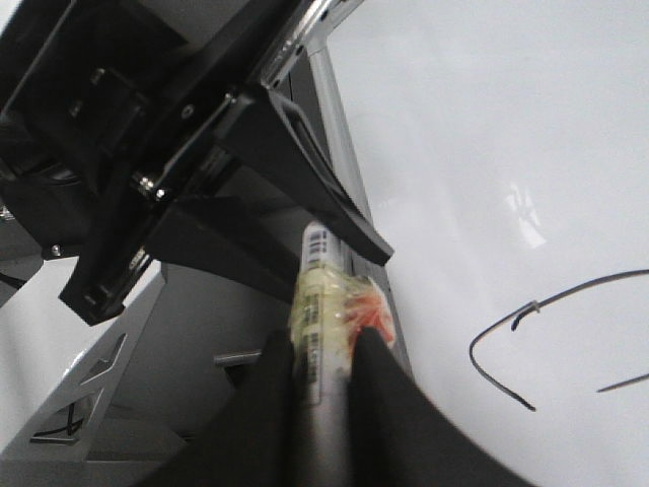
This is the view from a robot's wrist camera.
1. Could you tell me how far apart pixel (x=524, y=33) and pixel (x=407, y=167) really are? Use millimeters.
~101 millimeters.
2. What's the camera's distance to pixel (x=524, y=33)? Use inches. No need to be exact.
~11 inches.
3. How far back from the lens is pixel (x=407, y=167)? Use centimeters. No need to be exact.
~31 centimeters.
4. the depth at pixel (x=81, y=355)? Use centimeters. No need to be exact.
~42 centimeters.
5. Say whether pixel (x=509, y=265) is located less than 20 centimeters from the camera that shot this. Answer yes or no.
No.
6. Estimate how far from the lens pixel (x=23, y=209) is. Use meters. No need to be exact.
~0.37 meters.
